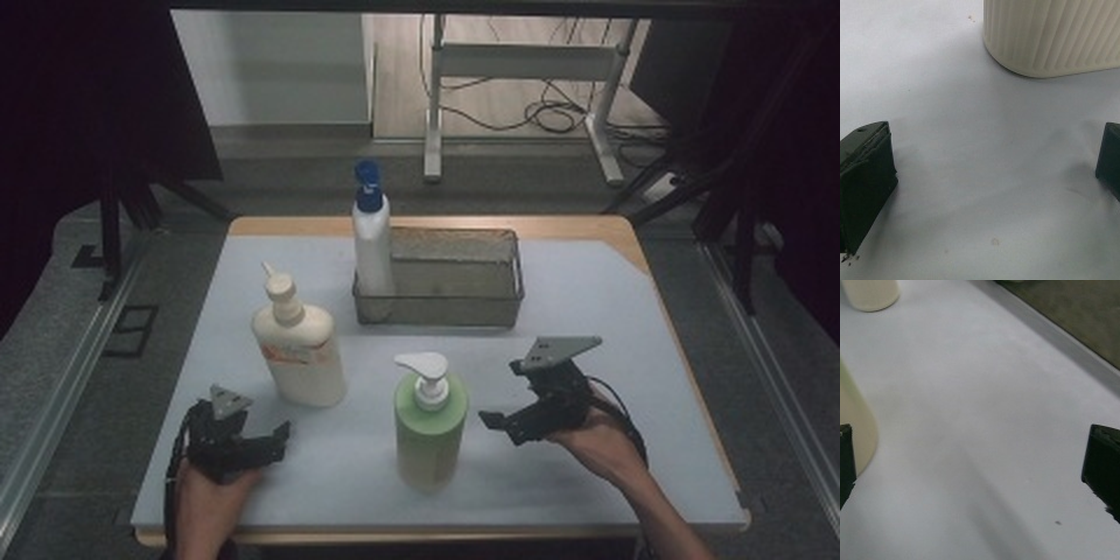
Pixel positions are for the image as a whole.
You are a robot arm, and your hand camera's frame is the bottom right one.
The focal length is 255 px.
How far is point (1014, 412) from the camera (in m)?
0.192
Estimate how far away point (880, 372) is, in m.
0.223
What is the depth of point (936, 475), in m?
0.171
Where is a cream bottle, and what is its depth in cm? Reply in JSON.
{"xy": [872, 293], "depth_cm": 25.2}
